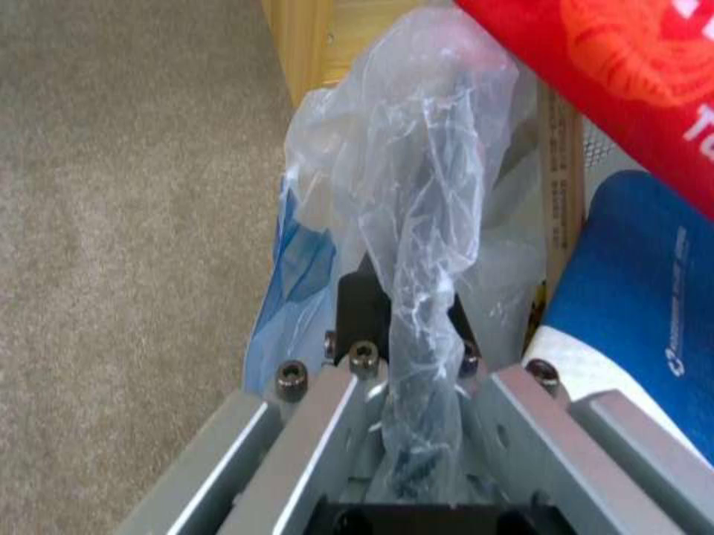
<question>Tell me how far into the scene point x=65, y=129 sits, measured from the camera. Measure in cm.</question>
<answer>41.1 centimetres</answer>
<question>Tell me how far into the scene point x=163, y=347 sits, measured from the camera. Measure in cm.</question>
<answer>34.7 centimetres</answer>
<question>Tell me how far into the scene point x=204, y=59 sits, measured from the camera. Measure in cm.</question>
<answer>50.5 centimetres</answer>
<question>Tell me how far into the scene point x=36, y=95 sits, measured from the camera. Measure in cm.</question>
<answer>42.0 centimetres</answer>
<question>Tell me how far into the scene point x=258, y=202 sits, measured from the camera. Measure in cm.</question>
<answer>43.1 centimetres</answer>
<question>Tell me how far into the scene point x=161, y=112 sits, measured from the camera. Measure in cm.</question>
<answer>45.1 centimetres</answer>
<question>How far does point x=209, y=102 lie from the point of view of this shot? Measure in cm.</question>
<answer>47.6 centimetres</answer>
